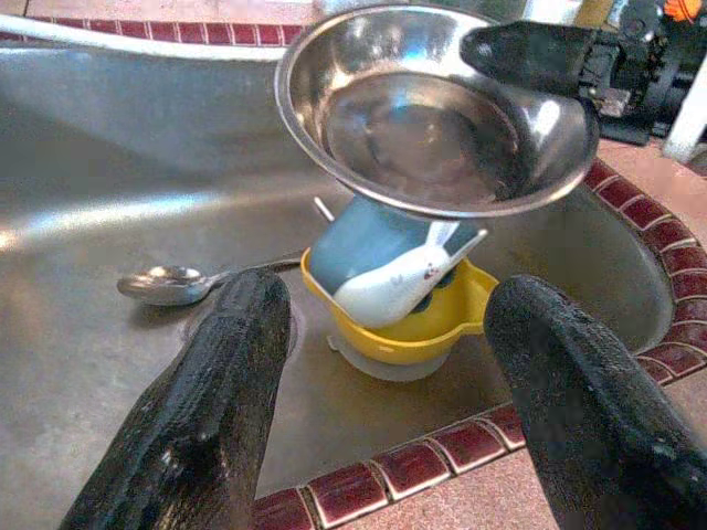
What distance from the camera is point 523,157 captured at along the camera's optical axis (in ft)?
0.736

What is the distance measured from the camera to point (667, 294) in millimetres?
220

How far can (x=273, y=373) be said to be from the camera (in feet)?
0.296

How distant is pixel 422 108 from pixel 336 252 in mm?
99

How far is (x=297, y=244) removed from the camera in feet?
1.340

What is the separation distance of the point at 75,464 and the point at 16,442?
0.037 m

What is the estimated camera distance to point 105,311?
338 millimetres

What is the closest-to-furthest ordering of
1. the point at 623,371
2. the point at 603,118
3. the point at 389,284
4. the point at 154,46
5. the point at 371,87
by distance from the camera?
1. the point at 623,371
2. the point at 603,118
3. the point at 371,87
4. the point at 389,284
5. the point at 154,46

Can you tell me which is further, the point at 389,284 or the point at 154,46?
the point at 154,46

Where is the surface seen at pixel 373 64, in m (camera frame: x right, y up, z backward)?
(0.009, 0.105, -0.237)

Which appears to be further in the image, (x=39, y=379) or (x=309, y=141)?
(x=39, y=379)

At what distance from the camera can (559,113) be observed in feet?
0.696

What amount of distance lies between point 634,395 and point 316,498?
8.9cm

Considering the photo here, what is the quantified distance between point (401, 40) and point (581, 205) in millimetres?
151

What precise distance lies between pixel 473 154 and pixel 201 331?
195 mm

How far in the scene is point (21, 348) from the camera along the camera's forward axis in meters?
0.301

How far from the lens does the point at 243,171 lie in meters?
0.411

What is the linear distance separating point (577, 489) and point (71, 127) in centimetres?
37.7

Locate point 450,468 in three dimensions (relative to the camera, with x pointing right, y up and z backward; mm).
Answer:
(27, -61, -130)

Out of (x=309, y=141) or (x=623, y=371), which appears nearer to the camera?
(x=623, y=371)

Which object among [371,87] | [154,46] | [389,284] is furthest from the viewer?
[154,46]

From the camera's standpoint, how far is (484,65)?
22.0 cm

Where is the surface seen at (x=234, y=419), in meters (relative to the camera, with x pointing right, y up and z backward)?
(-0.018, -0.023, -0.065)
